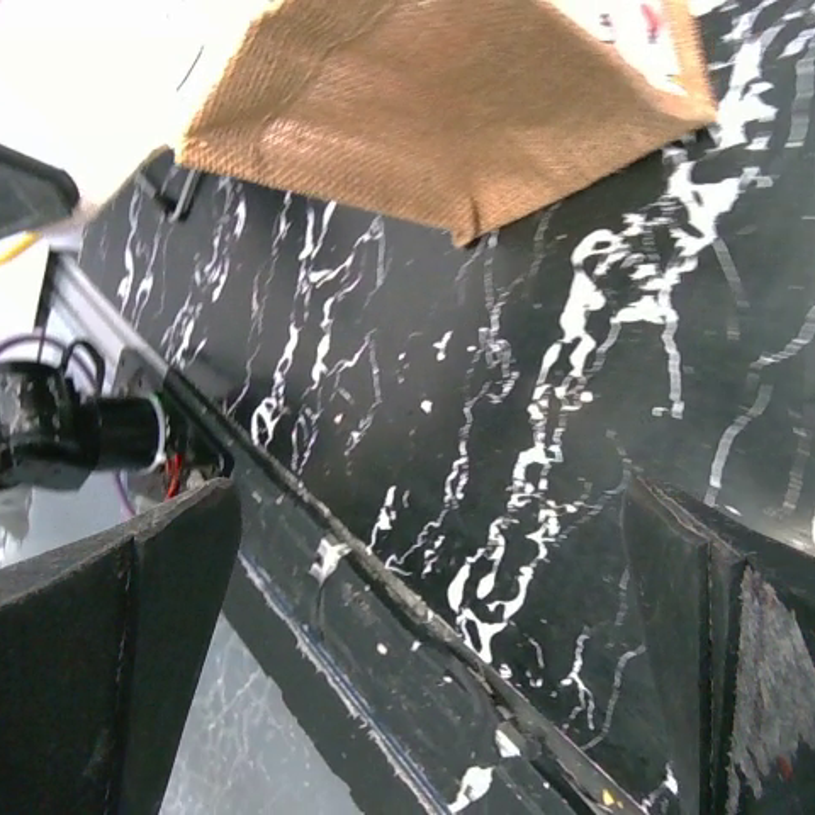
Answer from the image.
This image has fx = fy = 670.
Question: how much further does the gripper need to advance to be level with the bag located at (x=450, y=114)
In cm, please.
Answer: 17 cm more.

